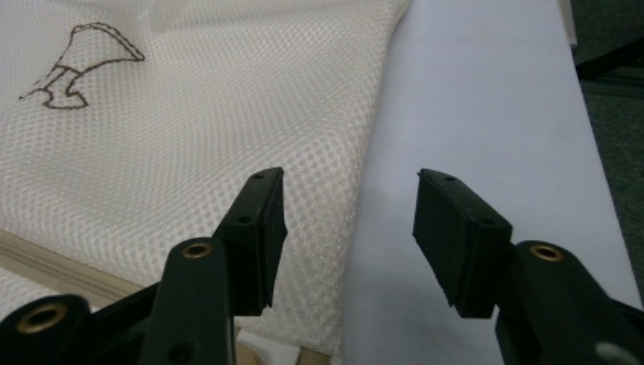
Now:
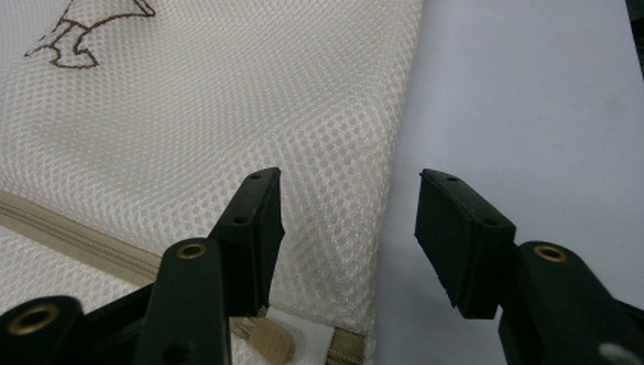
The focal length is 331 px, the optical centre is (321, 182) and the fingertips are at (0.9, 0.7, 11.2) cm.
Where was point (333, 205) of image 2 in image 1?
[300, 230]
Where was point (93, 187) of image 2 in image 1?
[75, 219]
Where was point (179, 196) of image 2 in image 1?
[157, 226]
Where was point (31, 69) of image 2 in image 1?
[23, 110]
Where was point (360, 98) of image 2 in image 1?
[326, 130]
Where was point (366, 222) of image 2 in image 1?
[331, 245]
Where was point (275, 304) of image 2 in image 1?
[245, 327]
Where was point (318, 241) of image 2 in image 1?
[286, 263]
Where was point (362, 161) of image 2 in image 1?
[327, 189]
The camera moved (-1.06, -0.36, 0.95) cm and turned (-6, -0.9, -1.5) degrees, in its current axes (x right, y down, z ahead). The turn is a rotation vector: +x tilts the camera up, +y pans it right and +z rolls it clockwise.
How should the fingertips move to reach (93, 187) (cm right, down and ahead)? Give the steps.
In image 1: (75, 219)
Lens distortion: small
Without the rotation = (75, 219) rotated by (6, 0.9, 1.5) degrees = (84, 178)
Shift in x = 84 − 93 = -9 px, too small to triangulate
Depth by eye ≈ 14.8 cm
Right of the camera = (x − centre x) × depth ÷ focal length = (93 − 321) × 14.8 ÷ 331 = -10.2 cm
Down from the camera = (y − centre y) × depth ÷ focal length = (187 − 182) × 14.8 ÷ 331 = 0.2 cm
Offset = (right, down, depth) − fingertips = (-10.2, 0.2, 14.8) − (0.9, 0.7, 11.2) = (-11.1, -0.5, 3.6) cm
Would the fingertips close on that exact spot? no
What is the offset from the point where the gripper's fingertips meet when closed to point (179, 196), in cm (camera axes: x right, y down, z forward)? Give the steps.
In image 1: (157, 226)
Lens distortion: small, but there's too little parallax to triangulate reliably
Depth by eye ≈ 13.1 cm
Right of the camera = (x − centre x) × depth ÷ focal length = (179 − 321) × 13.1 ÷ 331 = -5.6 cm
Down from the camera = (y − centre y) × depth ÷ focal length = (196 − 182) × 13.1 ÷ 331 = 0.6 cm
Offset = (right, down, depth) − fingertips = (-5.6, 0.6, 13.1) − (0.9, 0.7, 11.2) = (-6.5, -0.1, 1.9) cm
Would the fingertips close on that exact spot? no
